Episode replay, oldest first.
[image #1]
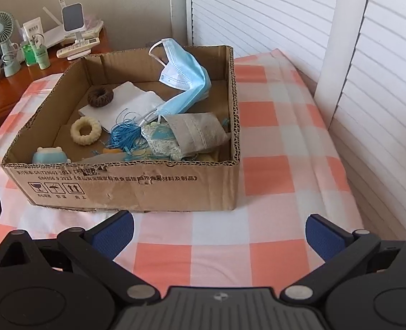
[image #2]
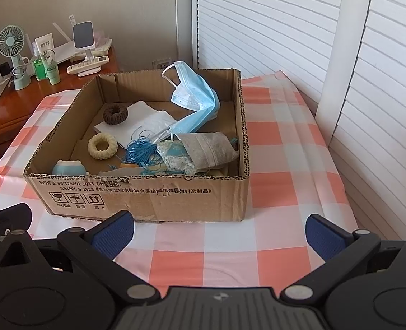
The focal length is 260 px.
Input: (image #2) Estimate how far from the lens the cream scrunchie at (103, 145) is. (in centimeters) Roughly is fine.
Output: 37
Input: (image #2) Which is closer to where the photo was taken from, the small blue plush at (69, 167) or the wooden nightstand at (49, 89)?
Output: small blue plush
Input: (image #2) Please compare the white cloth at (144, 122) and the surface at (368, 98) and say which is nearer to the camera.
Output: surface at (368, 98)
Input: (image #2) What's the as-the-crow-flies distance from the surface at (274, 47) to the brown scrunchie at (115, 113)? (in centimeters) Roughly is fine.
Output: 39
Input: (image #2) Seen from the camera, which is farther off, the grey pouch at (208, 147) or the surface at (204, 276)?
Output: grey pouch at (208, 147)
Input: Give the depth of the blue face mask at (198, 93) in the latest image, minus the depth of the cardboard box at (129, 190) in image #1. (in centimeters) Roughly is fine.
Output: 14
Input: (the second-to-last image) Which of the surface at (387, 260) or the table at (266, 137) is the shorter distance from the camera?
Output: surface at (387, 260)
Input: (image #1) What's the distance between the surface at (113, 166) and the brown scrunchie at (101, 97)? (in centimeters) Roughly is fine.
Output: 18
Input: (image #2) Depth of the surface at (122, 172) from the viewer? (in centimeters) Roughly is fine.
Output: 30
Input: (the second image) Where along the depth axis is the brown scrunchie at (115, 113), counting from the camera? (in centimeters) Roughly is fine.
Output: 39
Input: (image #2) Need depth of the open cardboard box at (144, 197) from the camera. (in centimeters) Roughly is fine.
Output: 27
